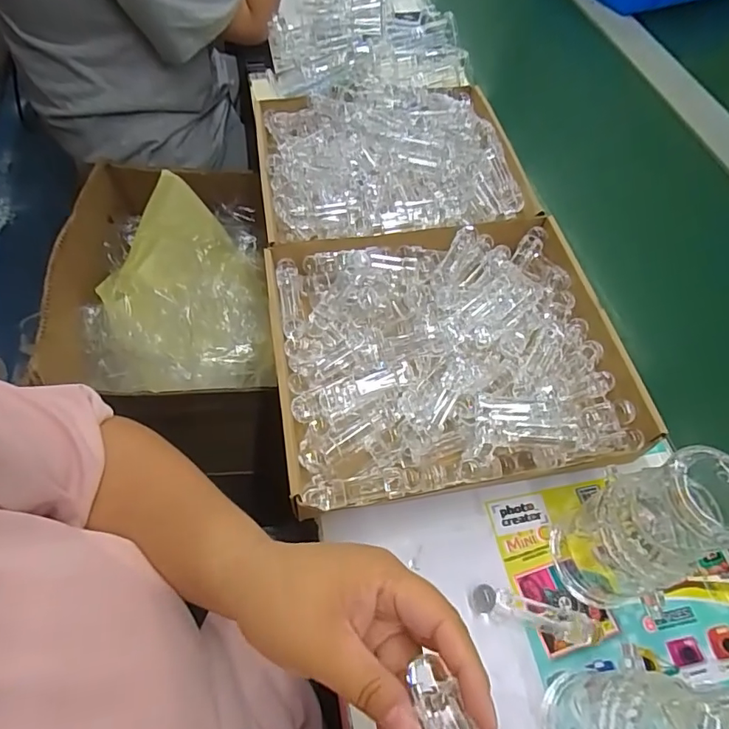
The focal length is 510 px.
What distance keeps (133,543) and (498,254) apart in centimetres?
43.4

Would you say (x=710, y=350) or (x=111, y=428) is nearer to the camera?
(x=111, y=428)

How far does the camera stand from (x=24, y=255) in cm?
167.3

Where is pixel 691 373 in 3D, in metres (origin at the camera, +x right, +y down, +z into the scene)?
(0.566, 0.016, 0.881)

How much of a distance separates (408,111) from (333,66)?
16.6 cm

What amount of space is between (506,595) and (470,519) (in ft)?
0.220

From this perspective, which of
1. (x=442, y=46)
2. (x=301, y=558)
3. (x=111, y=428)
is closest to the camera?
(x=301, y=558)

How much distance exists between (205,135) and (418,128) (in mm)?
460

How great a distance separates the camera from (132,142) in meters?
0.851

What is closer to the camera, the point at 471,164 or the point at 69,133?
the point at 471,164

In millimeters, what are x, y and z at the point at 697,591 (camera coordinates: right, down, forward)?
(267, 182, 408)

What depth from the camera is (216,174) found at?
0.828 metres

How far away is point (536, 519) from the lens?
0.438 m

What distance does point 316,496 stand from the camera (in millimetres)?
407

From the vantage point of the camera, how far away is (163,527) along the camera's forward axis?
310 millimetres

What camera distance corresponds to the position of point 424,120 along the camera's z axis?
1.986 feet

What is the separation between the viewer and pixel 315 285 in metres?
0.527

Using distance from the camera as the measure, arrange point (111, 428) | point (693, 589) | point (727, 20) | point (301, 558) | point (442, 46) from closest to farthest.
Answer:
point (301, 558) → point (111, 428) → point (693, 589) → point (442, 46) → point (727, 20)

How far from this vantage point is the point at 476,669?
212 millimetres

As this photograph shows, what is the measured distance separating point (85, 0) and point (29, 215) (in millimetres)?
1303

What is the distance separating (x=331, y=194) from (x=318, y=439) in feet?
0.961

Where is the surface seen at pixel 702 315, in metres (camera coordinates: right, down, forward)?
(0.581, -0.084, 0.875)

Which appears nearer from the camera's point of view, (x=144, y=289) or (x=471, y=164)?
(x=471, y=164)
